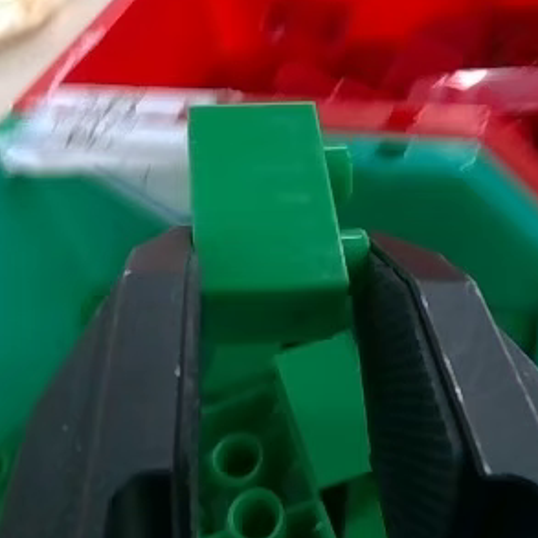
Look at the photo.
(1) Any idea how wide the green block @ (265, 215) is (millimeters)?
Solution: 18
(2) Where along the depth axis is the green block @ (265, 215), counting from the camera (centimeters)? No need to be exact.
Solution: 9
